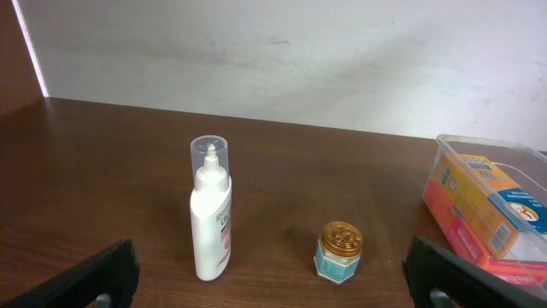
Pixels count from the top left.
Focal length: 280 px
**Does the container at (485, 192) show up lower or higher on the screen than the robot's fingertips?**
higher

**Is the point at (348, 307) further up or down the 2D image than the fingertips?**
down

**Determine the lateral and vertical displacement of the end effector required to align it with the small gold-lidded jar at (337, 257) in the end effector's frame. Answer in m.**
right by 0.060 m, down by 0.132 m

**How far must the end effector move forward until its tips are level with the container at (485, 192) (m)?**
0.178 m

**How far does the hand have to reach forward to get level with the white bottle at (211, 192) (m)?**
0.118 m

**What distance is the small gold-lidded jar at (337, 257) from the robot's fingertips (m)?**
0.190 m

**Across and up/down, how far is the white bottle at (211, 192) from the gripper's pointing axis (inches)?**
left by 2.0 in, down by 2.2 in

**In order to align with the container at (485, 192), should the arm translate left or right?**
right

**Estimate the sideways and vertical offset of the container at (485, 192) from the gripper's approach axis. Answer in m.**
right by 0.227 m, down by 0.095 m

